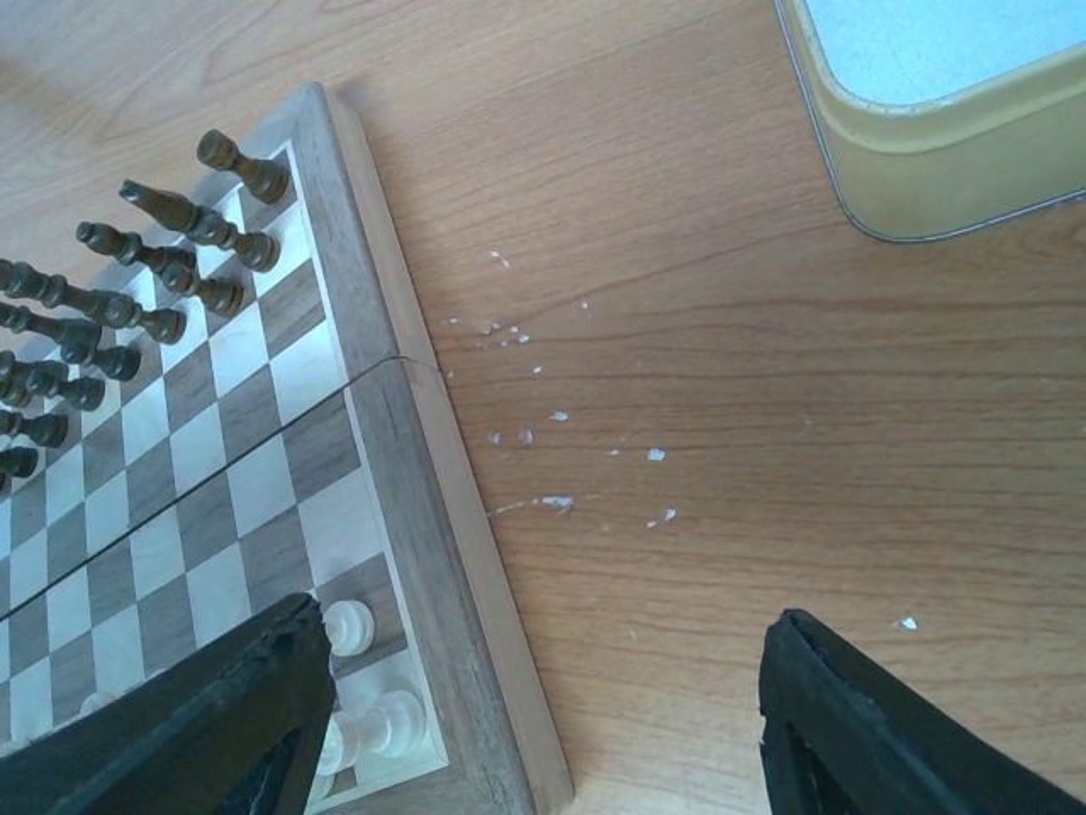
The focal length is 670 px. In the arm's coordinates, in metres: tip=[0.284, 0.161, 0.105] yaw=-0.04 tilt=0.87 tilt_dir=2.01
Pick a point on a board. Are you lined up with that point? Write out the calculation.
Board: pixel (277, 457)
Spot straight below the gripper: (727, 608)
Error right in the image ~ -0.148 m
Error up in the image ~ 0.049 m
Image right, in the arm's axes = (cos(yaw), sin(yaw)) = (cos(-0.04), sin(-0.04)) = (0.999, -0.040)
Image up, in the arm's axes = (-sin(yaw), cos(yaw)) = (0.040, 0.999)
Move = error right * image right + error up * image up = -0.148 * (0.999, -0.040) + 0.049 * (0.040, 0.999) = (-0.146, 0.055) m
New position = tip + move = (0.284, 0.161) + (-0.146, 0.055) = (0.138, 0.216) m
Length of the move = sqrt((-0.146)**2 + 0.055**2) = 0.156 m
Lined up (within 0.02 m)? 0.156 >= 0.02, so no
